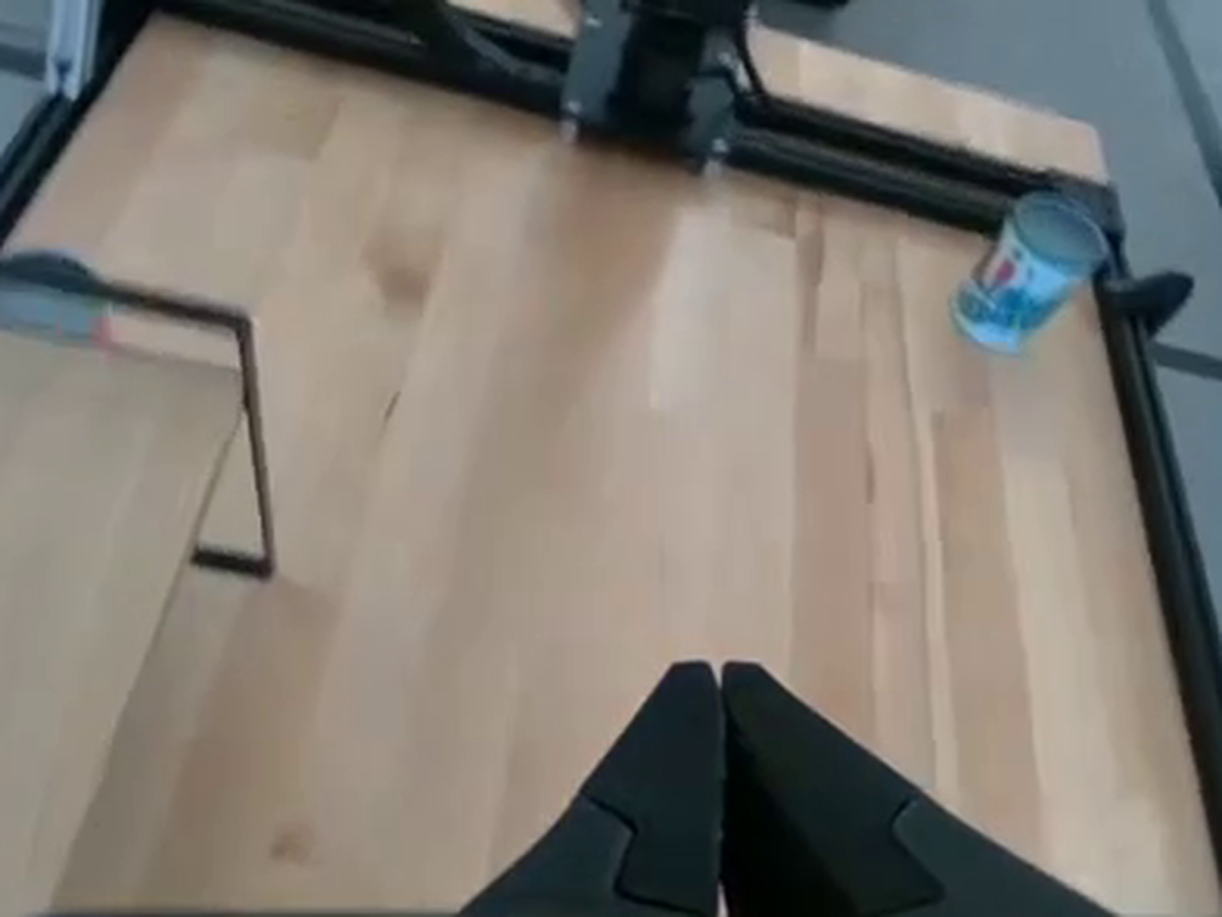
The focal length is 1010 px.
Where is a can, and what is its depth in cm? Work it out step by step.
Position in the image: (1049, 253)
Edge pixels: (993, 250), (1065, 298)
Span in pixels = sqrt((1065 - 993)^2 + (298 - 250)^2) = 87 px
Actual span: about 5.7 cm
Depth = focal length * actual span / span in pixels = 1010 * 5.7 / 87 = 66.2 cm
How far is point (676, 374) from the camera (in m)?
0.625
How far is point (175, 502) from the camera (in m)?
0.345
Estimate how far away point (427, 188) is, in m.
0.661
